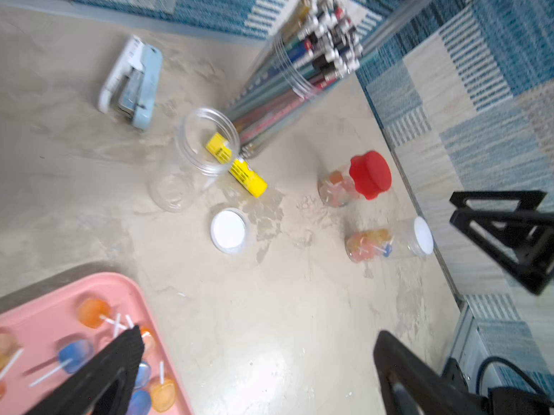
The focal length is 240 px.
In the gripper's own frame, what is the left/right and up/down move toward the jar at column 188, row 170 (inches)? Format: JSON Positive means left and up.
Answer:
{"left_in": 2.3, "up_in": 1.0}
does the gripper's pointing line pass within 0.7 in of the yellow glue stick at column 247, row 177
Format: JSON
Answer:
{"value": false}
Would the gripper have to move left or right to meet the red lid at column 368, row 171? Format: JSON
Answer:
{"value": "right"}
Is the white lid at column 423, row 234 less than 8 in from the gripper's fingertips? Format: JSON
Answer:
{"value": false}
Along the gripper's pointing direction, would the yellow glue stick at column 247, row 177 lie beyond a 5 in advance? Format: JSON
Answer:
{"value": true}
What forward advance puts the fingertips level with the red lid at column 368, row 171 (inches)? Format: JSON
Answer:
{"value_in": 11.0}
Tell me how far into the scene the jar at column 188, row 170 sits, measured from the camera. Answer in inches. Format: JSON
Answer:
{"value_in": 7.8}
